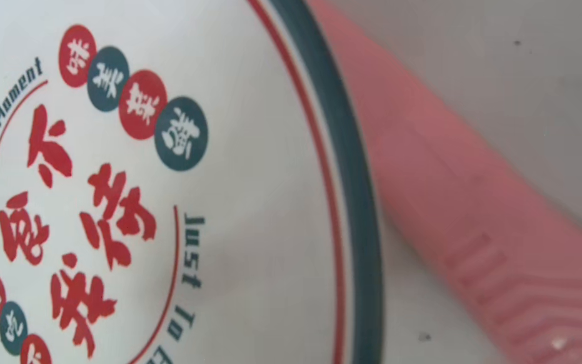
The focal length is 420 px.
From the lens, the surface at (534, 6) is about 12.3 cm away.
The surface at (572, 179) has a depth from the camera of 12.2 cm.
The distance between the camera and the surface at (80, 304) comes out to 12.6 cm.
